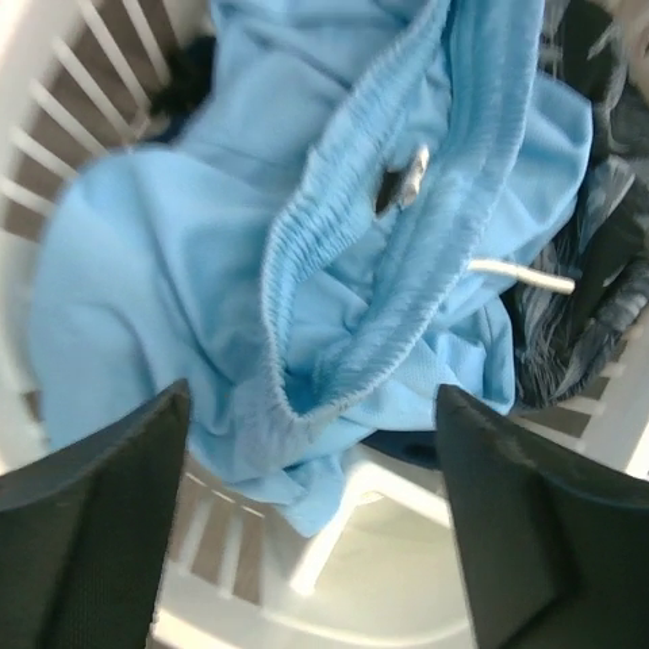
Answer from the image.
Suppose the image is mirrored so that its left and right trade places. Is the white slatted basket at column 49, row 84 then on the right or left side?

right

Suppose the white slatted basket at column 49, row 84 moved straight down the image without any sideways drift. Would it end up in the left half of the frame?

yes

